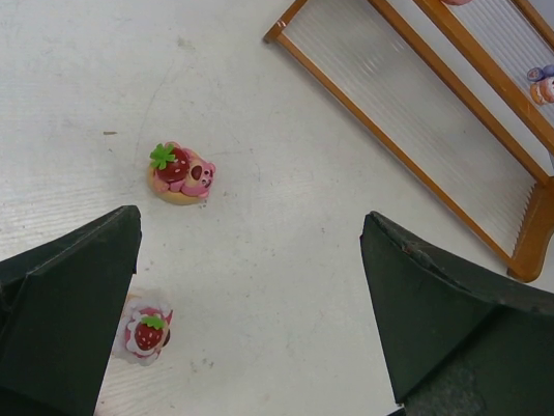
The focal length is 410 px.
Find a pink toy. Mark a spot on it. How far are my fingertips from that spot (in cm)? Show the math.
Where the fingertips would meet: at (249, 218), depth ≈ 14.9 cm
Pink toy: at (180, 177), depth ≈ 36.3 cm
Ahead = object depth − fingertip depth = 36.3 − 14.9 = 21.4 cm
Right of the fingertips ≈ -6.8 cm
Down from the fingertips ≈ -1.1 cm
Straight-line distance = √(ahead² + right² + down²) = √(21.4² + (-6.8)² + (-1.1)²) = 22.5 cm
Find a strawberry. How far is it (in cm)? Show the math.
Position in the image: (148, 333)
Opposite edges: (150, 316), (150, 349)
Apparent size = 349 − 316 = 33 px
True size ≈ 2.3 cm
Distance = focal length × true size ÷ apparent size = 410 × 2.3 ÷ 33 = 28.6 cm
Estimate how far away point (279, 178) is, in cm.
45.5
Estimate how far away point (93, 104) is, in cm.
38.4
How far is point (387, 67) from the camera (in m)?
0.561
